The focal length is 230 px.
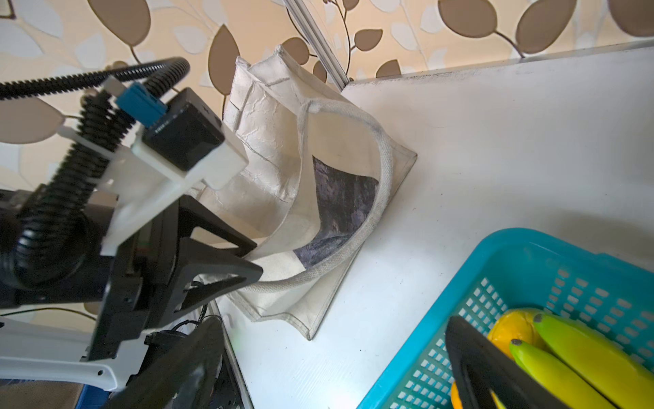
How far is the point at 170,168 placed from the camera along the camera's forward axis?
0.124m

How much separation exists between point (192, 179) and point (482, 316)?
10.41 inches

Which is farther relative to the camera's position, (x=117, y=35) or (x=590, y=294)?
(x=117, y=35)

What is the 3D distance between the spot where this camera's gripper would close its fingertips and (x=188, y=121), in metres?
0.119

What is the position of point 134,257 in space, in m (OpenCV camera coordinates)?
(-0.115, 0.031, 0.130)

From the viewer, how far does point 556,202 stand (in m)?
0.278

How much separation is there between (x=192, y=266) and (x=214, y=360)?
8.7 centimetres

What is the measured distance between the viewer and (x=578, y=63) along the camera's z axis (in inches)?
13.84

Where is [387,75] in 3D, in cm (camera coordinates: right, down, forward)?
(15.3, -33.9, 67.4)

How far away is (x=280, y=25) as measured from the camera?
65.9 centimetres

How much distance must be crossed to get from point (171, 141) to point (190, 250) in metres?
0.073

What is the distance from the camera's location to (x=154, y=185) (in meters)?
0.128

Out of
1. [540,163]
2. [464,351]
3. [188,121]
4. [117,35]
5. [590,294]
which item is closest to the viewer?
[464,351]

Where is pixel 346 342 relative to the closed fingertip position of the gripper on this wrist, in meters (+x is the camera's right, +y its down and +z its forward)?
(0.018, 0.146, 0.239)

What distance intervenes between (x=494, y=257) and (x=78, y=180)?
279 mm

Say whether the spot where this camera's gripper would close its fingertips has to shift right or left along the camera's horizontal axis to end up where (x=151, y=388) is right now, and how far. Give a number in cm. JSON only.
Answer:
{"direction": "left", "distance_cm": 4.6}

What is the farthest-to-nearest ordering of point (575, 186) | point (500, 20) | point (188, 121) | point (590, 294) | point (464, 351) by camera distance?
1. point (500, 20)
2. point (575, 186)
3. point (590, 294)
4. point (188, 121)
5. point (464, 351)

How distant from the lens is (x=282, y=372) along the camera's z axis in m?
0.367

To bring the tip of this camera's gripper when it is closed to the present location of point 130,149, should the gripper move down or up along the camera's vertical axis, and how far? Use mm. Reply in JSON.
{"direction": "up", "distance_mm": 74}

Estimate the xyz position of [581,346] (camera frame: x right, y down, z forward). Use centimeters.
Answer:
(17.9, 10.1, 16.6)

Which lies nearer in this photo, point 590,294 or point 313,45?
point 590,294

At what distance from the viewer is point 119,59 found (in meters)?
0.482

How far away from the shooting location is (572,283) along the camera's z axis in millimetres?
175

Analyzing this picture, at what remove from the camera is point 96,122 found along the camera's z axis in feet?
0.361

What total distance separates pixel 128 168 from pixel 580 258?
0.956 ft

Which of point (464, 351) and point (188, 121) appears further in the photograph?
point (188, 121)

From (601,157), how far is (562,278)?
0.662 feet
